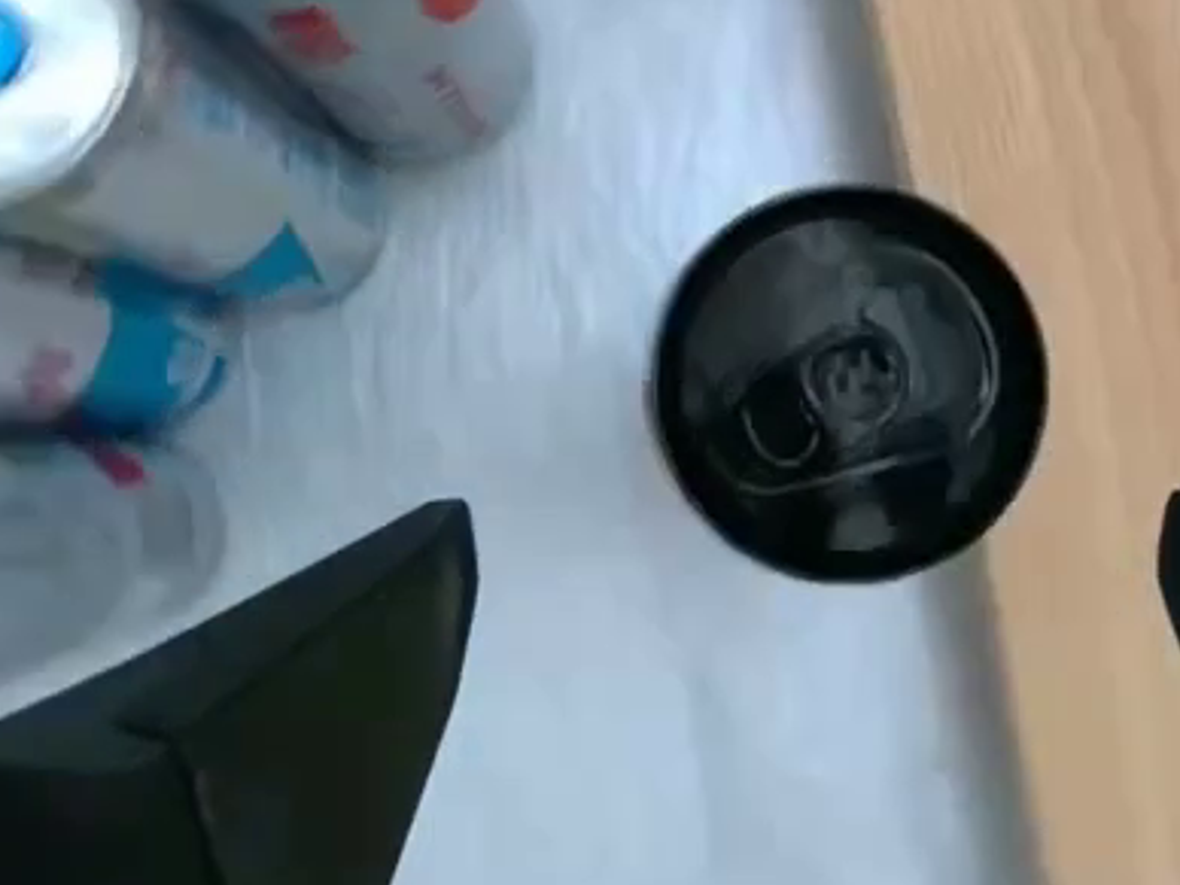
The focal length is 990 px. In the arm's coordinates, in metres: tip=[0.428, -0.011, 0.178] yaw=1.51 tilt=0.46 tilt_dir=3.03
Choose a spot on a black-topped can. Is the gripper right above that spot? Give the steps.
Black-topped can: at (850, 390)
Where the gripper would land: (796, 548)
Gap right in the image ≈ 0.008 m
Gap up in the image ≈ 0.022 m
Image right, in the arm's axes = (cos(yaw), sin(yaw)) = (cos(1.51), sin(1.51)) = (0.061, 0.998)
Image up, in the arm's axes = (-sin(yaw), cos(yaw)) = (-0.998, 0.061)
Move = gap right × image right + gap up × image up = 0.008 × (0.061, 0.998) + 0.022 × (-0.998, 0.061) = (-0.021, 0.009) m
Target = tip + move = (0.428, -0.011) + (-0.021, 0.009) = (0.407, -0.002) m
Distance to move = √((-0.021)² + 0.009²) = 0.023 m
Lined up (within 0.02 m)? 0.023 ≥ 0.02, so no
